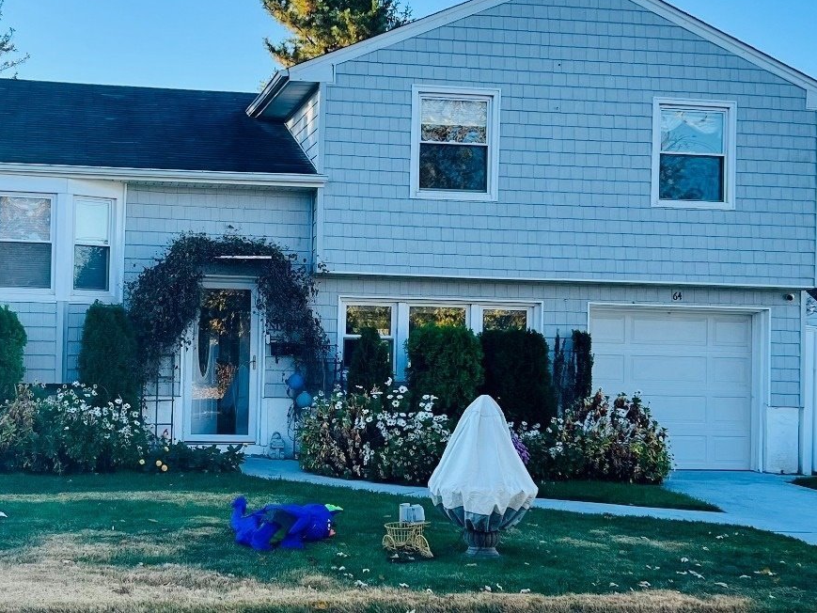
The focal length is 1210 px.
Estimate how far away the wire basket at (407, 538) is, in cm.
860.2
